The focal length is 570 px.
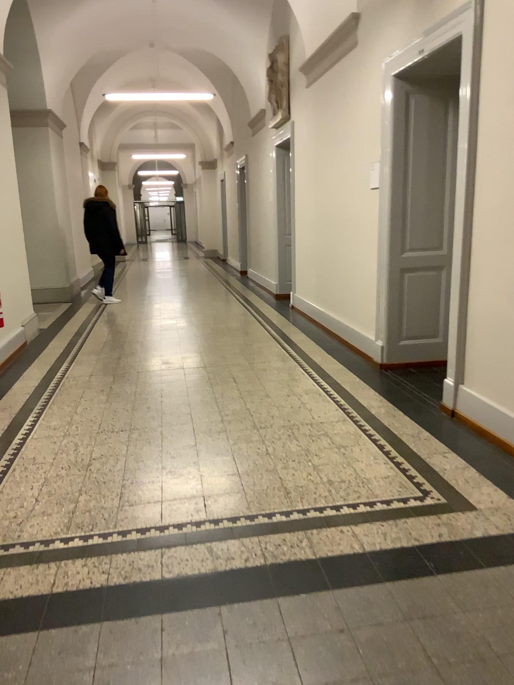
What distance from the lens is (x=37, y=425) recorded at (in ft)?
12.2

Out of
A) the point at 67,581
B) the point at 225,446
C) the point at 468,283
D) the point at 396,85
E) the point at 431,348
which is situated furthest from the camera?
the point at 431,348

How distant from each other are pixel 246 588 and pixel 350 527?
0.59 metres

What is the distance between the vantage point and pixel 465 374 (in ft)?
11.9

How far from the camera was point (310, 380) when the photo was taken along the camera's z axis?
4.58m

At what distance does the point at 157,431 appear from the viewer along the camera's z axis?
3578 millimetres

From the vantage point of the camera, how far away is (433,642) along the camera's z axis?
1.77 meters

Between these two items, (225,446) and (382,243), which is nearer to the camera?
(225,446)

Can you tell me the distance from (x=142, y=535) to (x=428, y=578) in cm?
117

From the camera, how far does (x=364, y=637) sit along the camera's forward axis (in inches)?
70.8

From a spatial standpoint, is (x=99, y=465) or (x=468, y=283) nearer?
(x=99, y=465)

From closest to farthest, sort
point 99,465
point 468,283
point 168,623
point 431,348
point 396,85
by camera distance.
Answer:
1. point 168,623
2. point 99,465
3. point 468,283
4. point 396,85
5. point 431,348

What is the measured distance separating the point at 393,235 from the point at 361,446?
204 cm

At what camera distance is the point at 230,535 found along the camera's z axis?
2395 millimetres

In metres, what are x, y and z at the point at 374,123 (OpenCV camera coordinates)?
(0.96, -1.71, 4.57)

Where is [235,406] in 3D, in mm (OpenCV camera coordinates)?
(-143, 507, 3994)

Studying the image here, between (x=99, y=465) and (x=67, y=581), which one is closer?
(x=67, y=581)

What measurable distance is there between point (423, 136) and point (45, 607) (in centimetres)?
413

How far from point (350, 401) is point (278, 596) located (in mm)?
2190

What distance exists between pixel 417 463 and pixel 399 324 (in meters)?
1.95

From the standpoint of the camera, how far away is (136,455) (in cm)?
323

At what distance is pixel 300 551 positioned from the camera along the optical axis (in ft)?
7.43

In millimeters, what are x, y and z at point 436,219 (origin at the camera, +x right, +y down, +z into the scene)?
(1481, -949, 4645)
